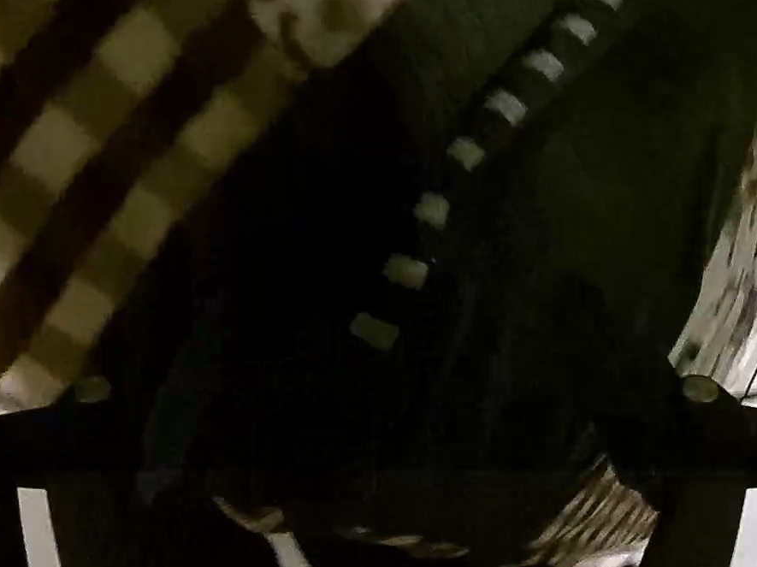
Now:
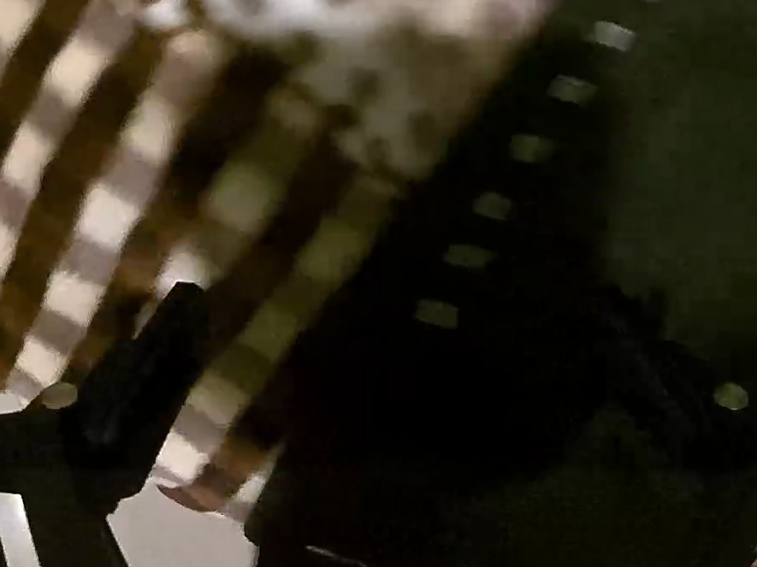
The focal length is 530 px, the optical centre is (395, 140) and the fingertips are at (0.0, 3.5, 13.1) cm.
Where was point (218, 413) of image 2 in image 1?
[76, 325]
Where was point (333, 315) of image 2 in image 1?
[207, 211]
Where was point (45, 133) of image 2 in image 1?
out of view
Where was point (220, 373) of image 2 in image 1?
[84, 276]
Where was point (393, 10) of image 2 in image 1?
out of view
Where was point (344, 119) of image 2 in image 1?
out of view
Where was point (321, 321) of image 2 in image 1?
[194, 214]
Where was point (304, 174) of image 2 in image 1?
[209, 34]
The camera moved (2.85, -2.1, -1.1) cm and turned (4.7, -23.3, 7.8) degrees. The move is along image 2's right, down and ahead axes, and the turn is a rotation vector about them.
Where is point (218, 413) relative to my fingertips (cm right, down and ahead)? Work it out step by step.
Match in image 1: (76, 325)
Lens distortion: too large to triangulate
Estimated depth ≈ 13.6 cm
Right of the camera ≈ -5.3 cm
Down from the camera ≈ 8.1 cm
From the fingertips = (right, down, depth) - fingertips = (-5.3, 8.1, 13.6) - (0.0, 3.5, 13.1) = (-5.3, 4.6, 0.5) cm
Between the fingers? no
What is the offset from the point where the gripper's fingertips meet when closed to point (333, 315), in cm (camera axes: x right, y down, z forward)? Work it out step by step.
Match in image 1: (207, 211)
Lens distortion: small
Corrected for the turn = (207, 211) rotated by (-4.7, 23.3, -7.8) degrees = (442, 261)
Disparity in x = 442 - 333 = 109 px
Pixels from centre = 442 - 395 = 47 px
Depth = (focal length × move right - pixels from centre × move ahead) / disparity = (530 × 2.85 - 47 × (-1.1)) / 109 = (1510.5 - (-51.7)) / 109 = 1562.2 / 109 = 14.3 cm
Right of the camera ≈ -1.8 cm
Down from the camera ≈ 5.0 cm
From the fingertips = (right, down, depth) - fingertips = (-1.8, 5.0, 14.3) - (0.0, 3.5, 13.1) = (-1.8, 1.5, 1.2) cm
Between the fingers? maybe
